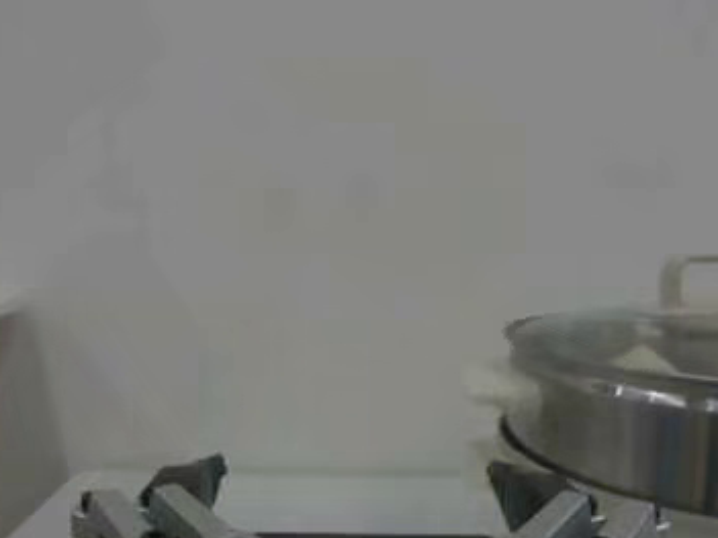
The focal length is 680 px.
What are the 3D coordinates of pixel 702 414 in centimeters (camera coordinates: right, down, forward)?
(17.2, 7.3, 33.9)

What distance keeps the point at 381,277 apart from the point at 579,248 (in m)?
0.22

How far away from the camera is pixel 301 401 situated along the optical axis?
787 millimetres

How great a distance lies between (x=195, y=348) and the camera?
78.3 cm

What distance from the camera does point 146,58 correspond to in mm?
757

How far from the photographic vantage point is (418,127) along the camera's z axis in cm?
75.8

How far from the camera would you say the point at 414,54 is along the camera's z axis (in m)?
0.75

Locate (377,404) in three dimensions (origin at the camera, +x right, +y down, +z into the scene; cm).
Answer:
(2.1, 15.9, 78.6)

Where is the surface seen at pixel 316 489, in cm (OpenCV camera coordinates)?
(-4.9, 24.8, 74.1)

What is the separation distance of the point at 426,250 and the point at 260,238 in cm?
18.9

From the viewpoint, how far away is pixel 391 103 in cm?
75.6

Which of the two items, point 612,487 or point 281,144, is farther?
point 281,144

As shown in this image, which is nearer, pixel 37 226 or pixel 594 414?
pixel 594 414

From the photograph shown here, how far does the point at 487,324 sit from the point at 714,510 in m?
0.44

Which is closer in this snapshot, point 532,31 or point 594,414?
point 594,414

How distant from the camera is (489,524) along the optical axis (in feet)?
2.20

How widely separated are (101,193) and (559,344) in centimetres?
55.7

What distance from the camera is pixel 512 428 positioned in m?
0.45

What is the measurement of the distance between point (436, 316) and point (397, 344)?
0.182 ft

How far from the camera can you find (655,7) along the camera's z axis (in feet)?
2.44

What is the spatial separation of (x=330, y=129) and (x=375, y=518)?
420 millimetres
